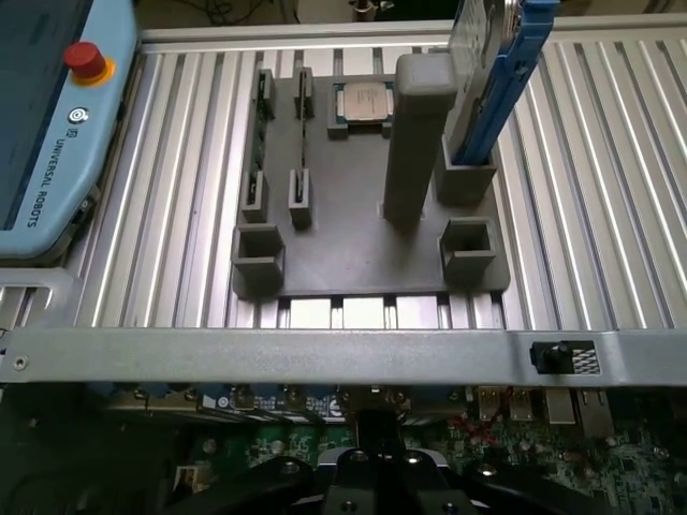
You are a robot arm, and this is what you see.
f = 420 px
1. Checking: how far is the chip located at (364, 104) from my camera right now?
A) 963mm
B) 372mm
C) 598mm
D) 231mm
B) 372mm
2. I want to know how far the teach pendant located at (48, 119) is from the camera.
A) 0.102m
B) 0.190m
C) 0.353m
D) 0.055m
C) 0.353m
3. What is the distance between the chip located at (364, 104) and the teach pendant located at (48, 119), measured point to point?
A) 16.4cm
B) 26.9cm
B) 26.9cm
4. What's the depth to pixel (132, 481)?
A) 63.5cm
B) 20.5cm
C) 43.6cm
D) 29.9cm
B) 20.5cm
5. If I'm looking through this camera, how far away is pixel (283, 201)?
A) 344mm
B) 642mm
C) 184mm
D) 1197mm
A) 344mm
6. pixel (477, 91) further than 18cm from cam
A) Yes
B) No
A) Yes
